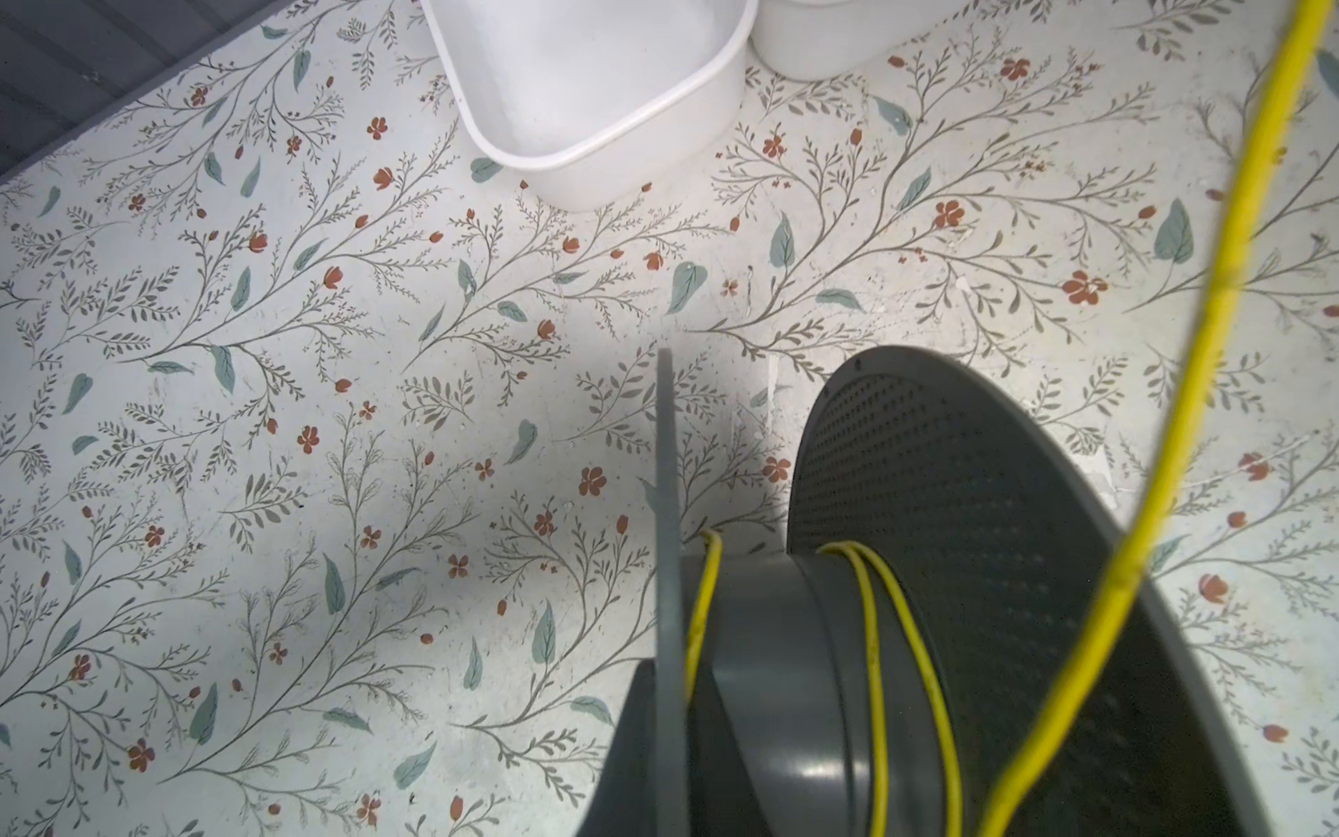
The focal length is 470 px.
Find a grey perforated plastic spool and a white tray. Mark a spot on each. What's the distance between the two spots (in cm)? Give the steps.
Grey perforated plastic spool: pixel (932, 475), depth ≈ 10.7 cm
White tray: pixel (597, 88), depth ≈ 30.8 cm
Offset in the image plane ≈ 24.0 cm
Depth offset = 30.8 - 10.7 = 20.1 cm
Distance = √(offset in the image plane² + depth offset²) = √(24.0² + 20.1²) = 31.3 cm
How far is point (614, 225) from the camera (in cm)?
29.5
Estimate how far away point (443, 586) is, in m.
0.278
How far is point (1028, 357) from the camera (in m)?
0.242
